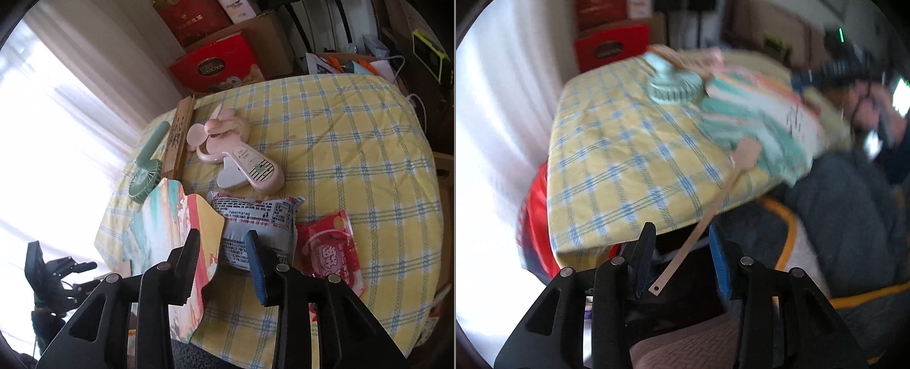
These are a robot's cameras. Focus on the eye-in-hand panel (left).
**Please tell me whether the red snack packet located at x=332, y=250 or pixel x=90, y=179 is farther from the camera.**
Pixel x=90, y=179.

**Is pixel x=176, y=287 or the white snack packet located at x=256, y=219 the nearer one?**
Pixel x=176, y=287.

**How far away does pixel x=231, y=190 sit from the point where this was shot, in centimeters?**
Approximately 19.2 cm.

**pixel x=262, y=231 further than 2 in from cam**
Yes.

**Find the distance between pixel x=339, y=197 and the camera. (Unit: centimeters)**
Approximately 13.1 cm.

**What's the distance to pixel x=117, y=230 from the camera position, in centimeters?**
Approximately 28.5 cm.

